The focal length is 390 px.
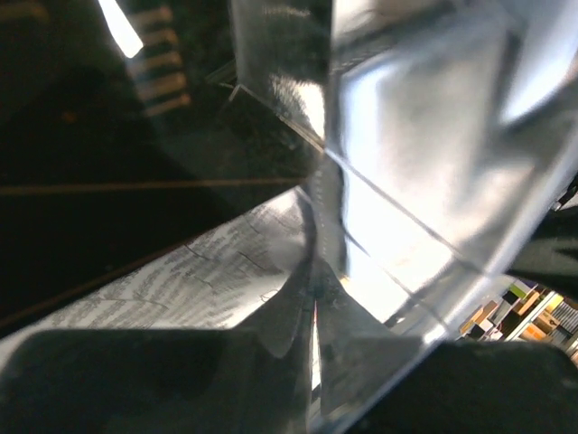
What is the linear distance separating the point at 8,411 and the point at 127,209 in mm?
55

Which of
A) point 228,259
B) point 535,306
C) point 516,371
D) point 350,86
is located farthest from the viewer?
point 535,306

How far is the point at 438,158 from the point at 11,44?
0.11m

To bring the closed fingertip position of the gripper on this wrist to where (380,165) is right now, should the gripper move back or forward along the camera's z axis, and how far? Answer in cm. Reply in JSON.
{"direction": "back", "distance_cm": 3.1}

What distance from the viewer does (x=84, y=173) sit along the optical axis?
0.07 metres

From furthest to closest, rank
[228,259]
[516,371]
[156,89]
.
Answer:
[228,259] > [156,89] > [516,371]

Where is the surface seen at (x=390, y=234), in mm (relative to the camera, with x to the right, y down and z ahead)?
(40, 7, 149)

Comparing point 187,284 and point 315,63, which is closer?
point 315,63

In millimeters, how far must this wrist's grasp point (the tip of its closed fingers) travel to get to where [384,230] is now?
31

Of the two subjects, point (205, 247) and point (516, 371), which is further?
point (205, 247)

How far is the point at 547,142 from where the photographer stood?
0.439 feet

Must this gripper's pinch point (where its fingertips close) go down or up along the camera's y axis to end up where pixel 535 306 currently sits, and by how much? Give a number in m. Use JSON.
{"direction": "down", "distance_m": 0.826}

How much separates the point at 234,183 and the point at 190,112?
2.4cm

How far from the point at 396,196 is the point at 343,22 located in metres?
0.06

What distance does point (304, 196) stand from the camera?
0.12 meters

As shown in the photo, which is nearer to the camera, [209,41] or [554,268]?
[209,41]

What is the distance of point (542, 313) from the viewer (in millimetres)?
3484

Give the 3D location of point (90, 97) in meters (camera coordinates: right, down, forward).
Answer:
(-0.032, -0.019, 0.065)

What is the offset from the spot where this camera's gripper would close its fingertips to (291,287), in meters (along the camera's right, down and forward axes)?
(-0.009, 0.000, -0.036)

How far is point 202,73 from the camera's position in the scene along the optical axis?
0.245 feet

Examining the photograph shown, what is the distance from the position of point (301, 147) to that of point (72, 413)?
7.9cm

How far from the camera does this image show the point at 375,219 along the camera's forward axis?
138 mm

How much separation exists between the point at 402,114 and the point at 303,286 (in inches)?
2.24

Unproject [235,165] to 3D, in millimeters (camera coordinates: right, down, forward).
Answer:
(-13, -12, 94)

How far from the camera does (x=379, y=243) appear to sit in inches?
5.97

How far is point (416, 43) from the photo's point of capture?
0.313 feet

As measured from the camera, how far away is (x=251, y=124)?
0.09 m
